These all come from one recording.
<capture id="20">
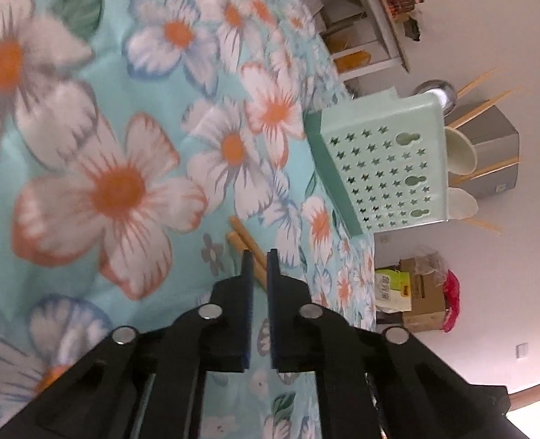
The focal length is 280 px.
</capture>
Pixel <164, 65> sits 0.11 m from the camera.
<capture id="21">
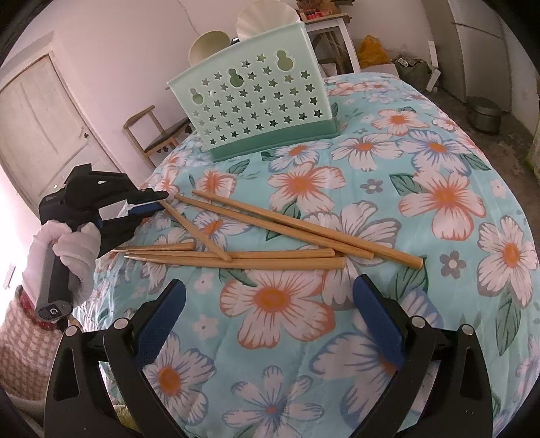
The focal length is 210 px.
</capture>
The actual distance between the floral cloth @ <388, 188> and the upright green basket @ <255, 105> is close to 0.17 m.
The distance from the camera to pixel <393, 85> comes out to 0.25 m.
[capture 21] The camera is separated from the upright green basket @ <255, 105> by 0.21 m.
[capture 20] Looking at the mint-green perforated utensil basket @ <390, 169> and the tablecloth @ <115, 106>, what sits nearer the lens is the tablecloth.
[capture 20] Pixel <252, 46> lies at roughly 0.18 m from the camera.
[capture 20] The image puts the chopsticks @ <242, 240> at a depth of 0.15 m.
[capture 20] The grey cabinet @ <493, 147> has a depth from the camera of 1.55 m.
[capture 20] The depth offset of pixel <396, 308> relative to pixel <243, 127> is 1.29 m.
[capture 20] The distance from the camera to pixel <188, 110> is 0.12 m.
